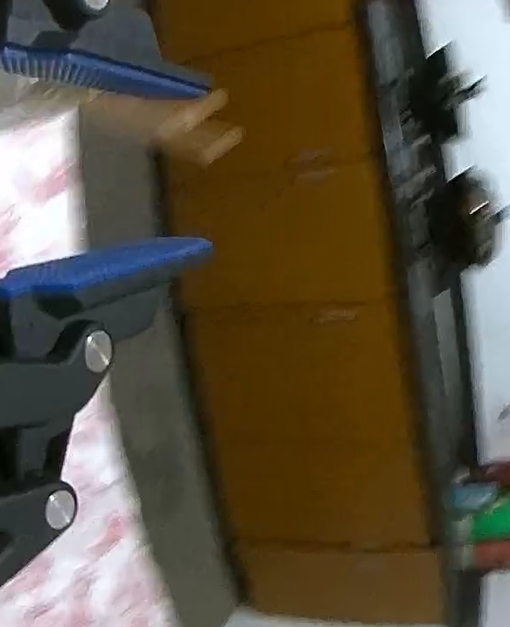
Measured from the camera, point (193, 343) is 5.5ft away.
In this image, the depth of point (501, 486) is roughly 5.9ft.
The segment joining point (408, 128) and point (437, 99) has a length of 0.4ft.
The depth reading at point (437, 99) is 4.6ft.
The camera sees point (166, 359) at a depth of 5.5ft.
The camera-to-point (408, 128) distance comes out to 4.7ft.
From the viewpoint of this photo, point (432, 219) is 5.1ft away.
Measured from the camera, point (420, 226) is 4.8ft away.
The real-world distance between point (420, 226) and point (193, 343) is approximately 2.5ft.
